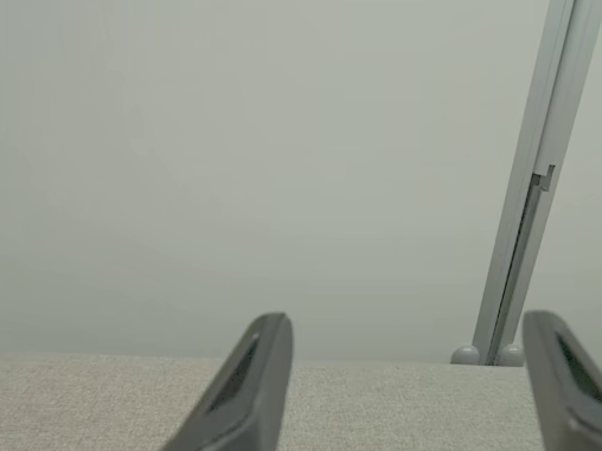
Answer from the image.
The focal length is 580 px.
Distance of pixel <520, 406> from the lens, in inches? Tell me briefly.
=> Depth: 15.5 inches.
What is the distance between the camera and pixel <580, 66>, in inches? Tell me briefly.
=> About 25.6 inches from the camera.
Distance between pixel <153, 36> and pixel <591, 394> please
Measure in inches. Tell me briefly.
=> It's about 24.4 inches.
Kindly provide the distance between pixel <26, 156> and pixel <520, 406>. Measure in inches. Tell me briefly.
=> Looks like 21.6 inches.
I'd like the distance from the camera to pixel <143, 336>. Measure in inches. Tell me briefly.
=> Around 28.4 inches.
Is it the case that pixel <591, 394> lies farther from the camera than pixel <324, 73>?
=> no
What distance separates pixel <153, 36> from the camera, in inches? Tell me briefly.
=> Roughly 24.8 inches from the viewpoint.
